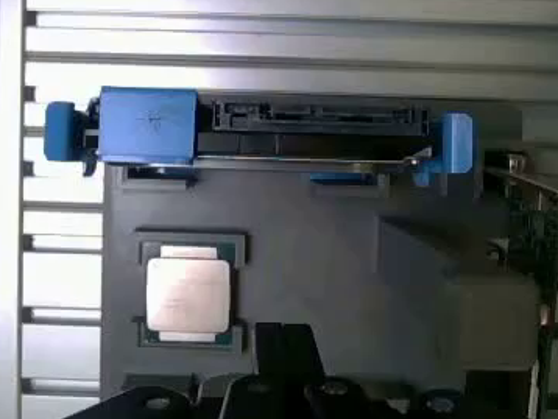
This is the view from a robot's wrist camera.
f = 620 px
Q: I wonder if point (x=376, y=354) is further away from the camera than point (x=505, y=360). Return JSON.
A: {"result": true}
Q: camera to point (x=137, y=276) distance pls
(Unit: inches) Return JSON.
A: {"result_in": 12.7}
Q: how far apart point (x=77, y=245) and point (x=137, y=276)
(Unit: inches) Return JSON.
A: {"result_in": 1.5}
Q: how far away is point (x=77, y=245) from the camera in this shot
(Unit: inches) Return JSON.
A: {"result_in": 12.9}
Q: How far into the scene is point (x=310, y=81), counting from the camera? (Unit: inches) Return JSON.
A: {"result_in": 12.7}
